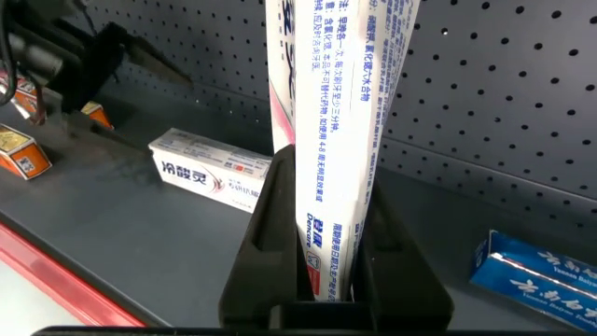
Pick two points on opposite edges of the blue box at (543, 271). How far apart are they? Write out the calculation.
True size: about 5.7 cm
Endpoints: (529, 306), (551, 252)
Size in the image = sqrt((551 - 529)^2 + (306 - 252)^2) = 58 px
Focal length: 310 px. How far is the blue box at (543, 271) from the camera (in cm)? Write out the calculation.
Depth = focal length * true size / size in the image = 310 * 5.7 / 58 = 30.5 cm
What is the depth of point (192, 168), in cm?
38.2
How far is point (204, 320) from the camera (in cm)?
28.4
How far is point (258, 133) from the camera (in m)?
0.48
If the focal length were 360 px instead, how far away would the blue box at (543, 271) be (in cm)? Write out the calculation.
Depth = focal length * true size / size in the image = 360 * 5.7 / 58 = 35.4 cm
